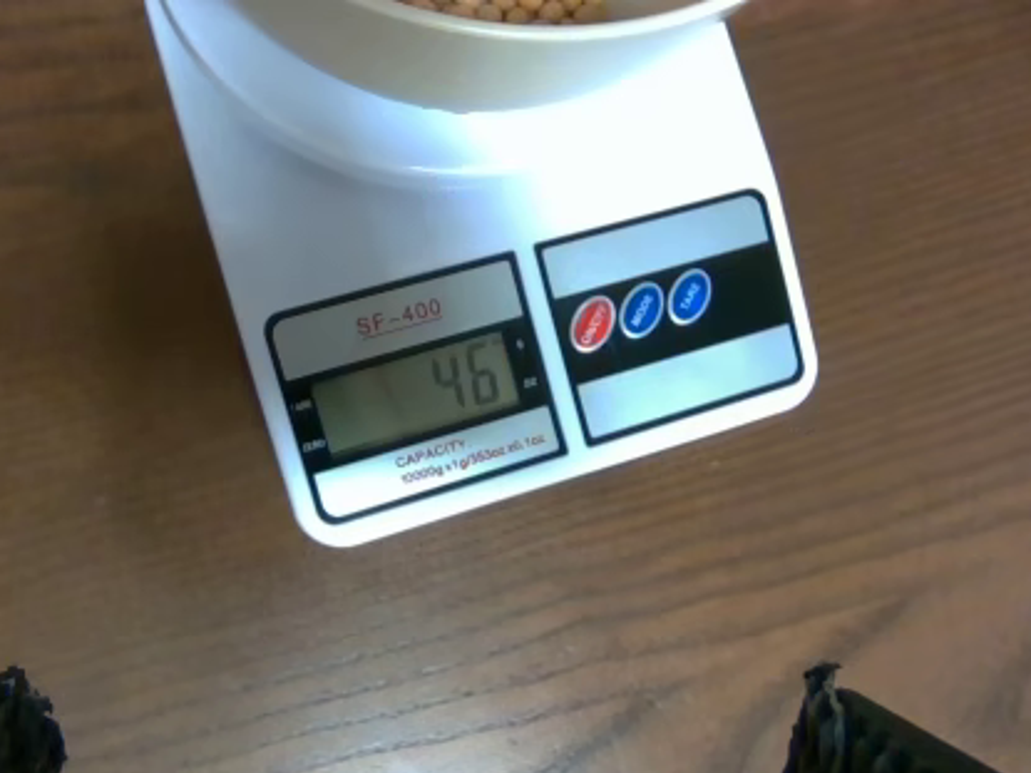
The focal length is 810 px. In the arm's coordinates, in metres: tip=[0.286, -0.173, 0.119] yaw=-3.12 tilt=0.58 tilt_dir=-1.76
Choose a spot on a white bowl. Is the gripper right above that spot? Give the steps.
White bowl: pixel (436, 60)
Where the gripper would land: (359, 624)
Offset right in the image: about 0.006 m
Offset up in the image: about 0.107 m
Image right, in the arm's axes = (cos(yaw), sin(yaw)) = (cos(-3.12), sin(-3.12)) = (-1.000, -0.022)
Image up, in the arm's axes = (-sin(yaw), cos(yaw)) = (0.022, -1.000)
Move = offset right * image right + offset up * image up = 0.006 * (-1.000, -0.022) + 0.107 * (0.022, -1.000) = (-0.004, -0.107) m
Target = tip + move = (0.286, -0.173) + (-0.004, -0.107) = (0.282, -0.280) m
Length of the move = sqrt((-0.004)^2 + (-0.107)^2) = 0.107 m
Lined up (within 0.02 m)? 0.107 >= 0.02, so no
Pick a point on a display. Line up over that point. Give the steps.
Display: pixel (448, 386)
Where the gripper would land: (359, 624)
Offset right in the image: about 0.020 m
Offset up in the image: about 0.063 m
Image right, in the arm's axes = (cos(yaw), sin(yaw)) = (cos(-3.12), sin(-3.12)) = (-1.000, -0.022)
Image up, in the arm's axes = (-sin(yaw), cos(yaw)) = (0.022, -1.000)
Move = offset right * image right + offset up * image up = 0.020 * (-1.000, -0.022) + 0.063 * (0.022, -1.000) = (-0.019, -0.063) m
Target = tip + move = (0.286, -0.173) + (-0.019, -0.063) = (0.267, -0.236) m
Length of the move = sqrt((-0.019)^2 + (-0.063)^2) = 0.066 m
Lined up before moving (within 0.02 m)? 0.066 >= 0.02, so no
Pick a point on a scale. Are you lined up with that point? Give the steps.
Scale: pixel (513, 272)
Where the gripper would land: (359, 624)
Offset right in the image: about 0.037 m
Offset up in the image: about 0.093 m
Image right, in the arm's axes = (cos(yaw), sin(yaw)) = (cos(-3.12), sin(-3.12)) = (-1.000, -0.022)
Image up, in the arm's axes = (-sin(yaw), cos(yaw)) = (0.022, -1.000)
Move = offset right * image right + offset up * image up = 0.037 * (-1.000, -0.022) + 0.093 * (0.022, -1.000) = (-0.035, -0.094) m
Target = tip + move = (0.286, -0.173) + (-0.035, -0.094) = (0.251, -0.267) m
Length of the move = sqrt((-0.035)^2 + (-0.094)^2) = 0.100 m
Lined up (within 0.02 m)? 0.100 >= 0.02, so no
